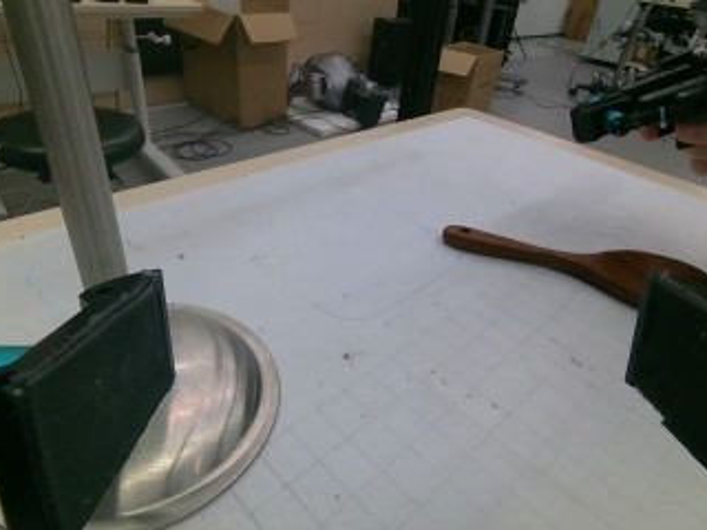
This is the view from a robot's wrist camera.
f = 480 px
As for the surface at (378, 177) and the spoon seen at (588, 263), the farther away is the surface at (378, 177).
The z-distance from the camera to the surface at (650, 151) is 2.74 m.
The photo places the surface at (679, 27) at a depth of 3.49 m.
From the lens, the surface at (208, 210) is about 0.42 m away.
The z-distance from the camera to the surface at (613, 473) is 0.24 m.
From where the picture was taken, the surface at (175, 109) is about 2.56 m away.
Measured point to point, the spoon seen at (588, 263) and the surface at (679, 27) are 4.18 m apart.
